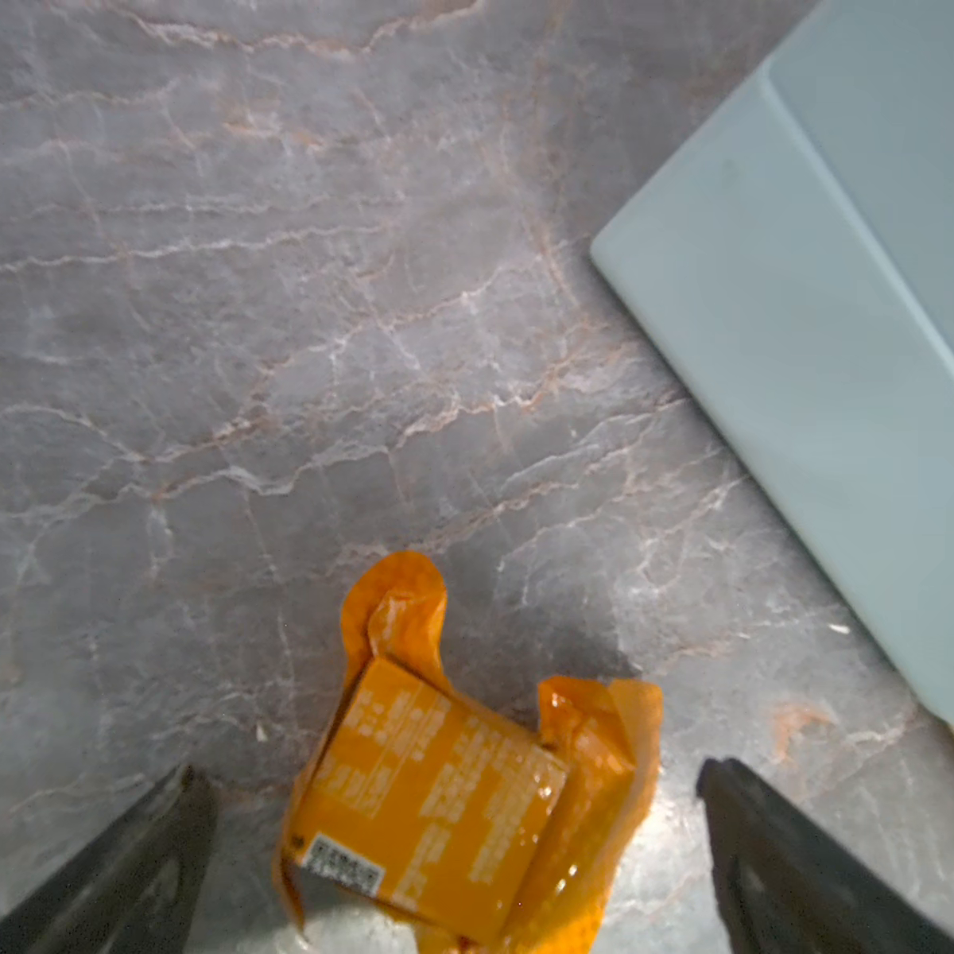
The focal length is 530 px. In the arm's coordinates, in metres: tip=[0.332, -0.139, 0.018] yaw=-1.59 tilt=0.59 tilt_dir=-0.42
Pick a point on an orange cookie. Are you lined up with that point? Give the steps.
Orange cookie: pixel (440, 794)
Spot straight below the gripper: (456, 783)
Gap right in the picture: about -0.004 m
Gap up in the picture: about 0.001 m
Picture right, in the arm's axes = (cos(yaw), sin(yaw)) = (cos(-1.59), sin(-1.59)) = (-0.019, -1.000)
Picture up, in the arm's axes = (-sin(yaw), cos(yaw)) = (1.000, -0.019)
Move = gap right * picture right + gap up * picture up = -0.004 * (-0.019, -1.000) + 0.001 * (1.000, -0.019) = (0.001, 0.004) m
Goal = tip + move = (0.332, -0.139) + (0.001, 0.004) = (0.333, -0.135) m
Length of the move = sqrt(0.001^2 + 0.004^2) = 0.004 m
Lined up (within 0.02 m)? 0.004 < 0.02, so yes
